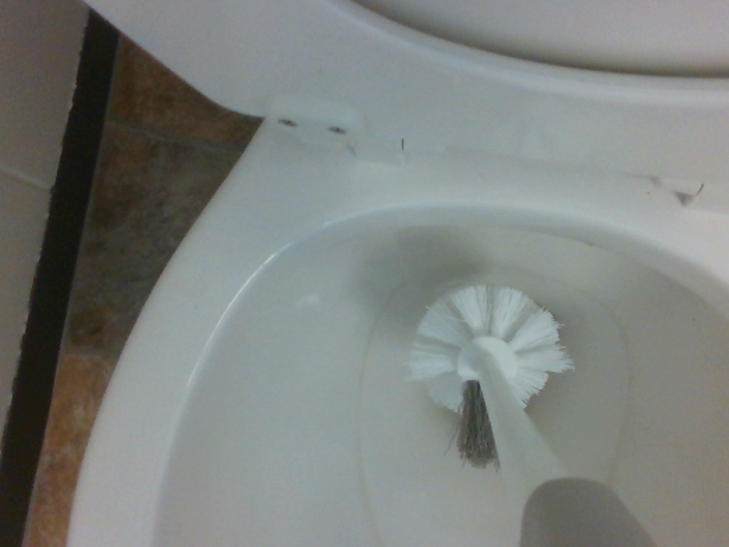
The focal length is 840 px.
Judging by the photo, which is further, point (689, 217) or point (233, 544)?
point (233, 544)

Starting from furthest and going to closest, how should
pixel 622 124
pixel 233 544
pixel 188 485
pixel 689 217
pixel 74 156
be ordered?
pixel 74 156 → pixel 233 544 → pixel 188 485 → pixel 689 217 → pixel 622 124

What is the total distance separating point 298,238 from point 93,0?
0.14 metres

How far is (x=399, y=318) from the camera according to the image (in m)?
0.55

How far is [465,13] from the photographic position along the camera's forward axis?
258mm

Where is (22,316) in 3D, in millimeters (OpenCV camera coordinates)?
(-262, 33, 657)

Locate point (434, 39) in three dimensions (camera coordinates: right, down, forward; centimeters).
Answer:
(2.2, -7.3, 26.6)

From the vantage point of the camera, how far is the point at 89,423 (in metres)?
0.75

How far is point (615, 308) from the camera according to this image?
1.671 feet

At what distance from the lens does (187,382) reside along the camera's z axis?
1.219 ft

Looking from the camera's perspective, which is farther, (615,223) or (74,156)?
(74,156)

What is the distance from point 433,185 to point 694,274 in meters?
0.12

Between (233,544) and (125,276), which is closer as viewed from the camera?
(233,544)

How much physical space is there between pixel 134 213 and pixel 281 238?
412 millimetres

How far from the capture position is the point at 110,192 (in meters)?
0.75

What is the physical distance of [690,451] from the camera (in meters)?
0.45

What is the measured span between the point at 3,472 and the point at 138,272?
7.66 inches

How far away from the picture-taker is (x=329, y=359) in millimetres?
508

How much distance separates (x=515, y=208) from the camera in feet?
1.21

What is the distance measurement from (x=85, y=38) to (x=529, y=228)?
45.2 cm

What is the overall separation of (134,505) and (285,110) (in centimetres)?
18.3

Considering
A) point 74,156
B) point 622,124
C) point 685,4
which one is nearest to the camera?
point 685,4

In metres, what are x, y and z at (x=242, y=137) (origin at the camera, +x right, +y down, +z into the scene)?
(-0.108, -0.122, 0.757)
